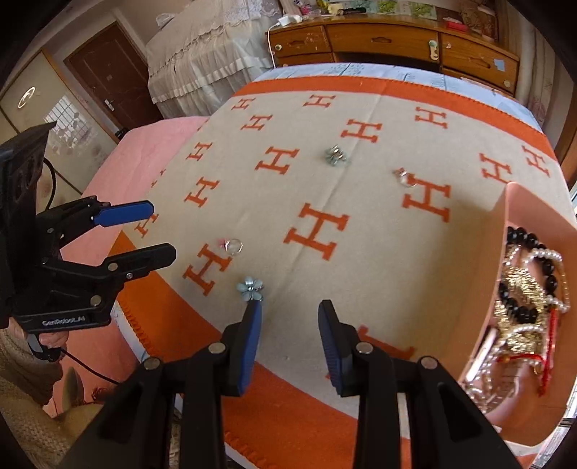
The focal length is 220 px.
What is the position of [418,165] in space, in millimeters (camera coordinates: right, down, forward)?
(132, -85, 186)

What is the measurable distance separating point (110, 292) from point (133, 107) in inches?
133.21

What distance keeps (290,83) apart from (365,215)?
36.2 centimetres

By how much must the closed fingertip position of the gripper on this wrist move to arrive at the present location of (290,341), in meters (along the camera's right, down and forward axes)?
(0.000, 0.033, 0.025)

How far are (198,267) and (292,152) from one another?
0.560 feet

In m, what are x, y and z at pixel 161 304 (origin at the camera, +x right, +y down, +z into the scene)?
(-0.143, 0.063, 0.211)

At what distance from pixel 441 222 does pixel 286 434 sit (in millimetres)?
210

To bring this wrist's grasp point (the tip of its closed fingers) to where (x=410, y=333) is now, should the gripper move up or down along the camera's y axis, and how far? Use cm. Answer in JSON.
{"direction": "down", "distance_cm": 2.3}

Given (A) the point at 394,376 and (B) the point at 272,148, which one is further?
(B) the point at 272,148

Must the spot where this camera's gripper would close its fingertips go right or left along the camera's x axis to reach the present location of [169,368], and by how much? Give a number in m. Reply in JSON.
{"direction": "left", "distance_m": 0.048}

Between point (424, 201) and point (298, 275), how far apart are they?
130mm

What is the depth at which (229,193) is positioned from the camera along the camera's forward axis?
25.0 centimetres

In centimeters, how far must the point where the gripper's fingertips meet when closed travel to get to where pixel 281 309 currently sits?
4.2

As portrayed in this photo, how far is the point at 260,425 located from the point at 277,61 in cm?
137.8

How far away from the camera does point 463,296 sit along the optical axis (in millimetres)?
124

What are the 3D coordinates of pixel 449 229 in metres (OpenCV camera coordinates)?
(0.135, -0.016, 0.150)

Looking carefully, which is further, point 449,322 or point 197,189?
point 197,189

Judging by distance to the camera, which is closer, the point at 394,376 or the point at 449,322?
the point at 394,376

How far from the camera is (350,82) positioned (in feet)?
0.99

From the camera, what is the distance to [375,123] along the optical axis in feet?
0.76

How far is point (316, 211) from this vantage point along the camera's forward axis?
0.20m

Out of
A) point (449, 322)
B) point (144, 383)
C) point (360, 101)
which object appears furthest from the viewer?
point (360, 101)

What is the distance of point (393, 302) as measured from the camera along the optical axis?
0.14 metres

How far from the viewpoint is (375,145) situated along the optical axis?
214 millimetres

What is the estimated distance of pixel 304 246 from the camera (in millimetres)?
187

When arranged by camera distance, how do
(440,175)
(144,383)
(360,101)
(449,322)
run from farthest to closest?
(360,101), (440,175), (449,322), (144,383)

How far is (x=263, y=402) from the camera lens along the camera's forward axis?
0.14 m
